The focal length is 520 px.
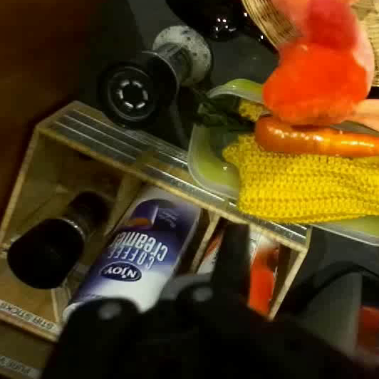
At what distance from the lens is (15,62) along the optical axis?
467 millimetres

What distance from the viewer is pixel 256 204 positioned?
494mm

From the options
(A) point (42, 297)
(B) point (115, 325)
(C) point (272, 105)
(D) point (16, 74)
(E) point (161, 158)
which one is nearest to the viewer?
(B) point (115, 325)

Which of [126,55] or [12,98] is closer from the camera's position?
[12,98]

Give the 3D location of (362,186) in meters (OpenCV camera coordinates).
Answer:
(0.167, -0.003, 0.488)

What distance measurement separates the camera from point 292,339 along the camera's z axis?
0.299 feet

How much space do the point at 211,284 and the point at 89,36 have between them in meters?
0.507

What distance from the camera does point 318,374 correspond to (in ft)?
0.267

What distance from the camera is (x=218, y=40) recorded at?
0.531 meters

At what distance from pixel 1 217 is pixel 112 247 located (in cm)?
13.7

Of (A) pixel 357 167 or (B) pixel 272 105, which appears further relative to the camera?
(A) pixel 357 167

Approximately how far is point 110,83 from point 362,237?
29.1cm

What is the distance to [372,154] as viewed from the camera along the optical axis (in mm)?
454

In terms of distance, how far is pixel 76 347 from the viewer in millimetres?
103

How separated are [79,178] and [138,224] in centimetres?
12.3

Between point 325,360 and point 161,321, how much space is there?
0.043m

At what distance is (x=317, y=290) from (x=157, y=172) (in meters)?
0.258

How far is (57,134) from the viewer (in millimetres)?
554

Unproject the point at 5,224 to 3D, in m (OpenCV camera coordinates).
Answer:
(-0.179, 0.035, 0.573)

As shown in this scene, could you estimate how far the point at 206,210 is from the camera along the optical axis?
20.89 inches

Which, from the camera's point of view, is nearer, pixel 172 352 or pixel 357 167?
pixel 172 352

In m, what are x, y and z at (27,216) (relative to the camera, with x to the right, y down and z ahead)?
(-0.166, 0.028, 0.598)

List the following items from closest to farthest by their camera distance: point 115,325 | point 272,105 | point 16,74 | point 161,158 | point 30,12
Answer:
1. point 115,325
2. point 272,105
3. point 30,12
4. point 16,74
5. point 161,158
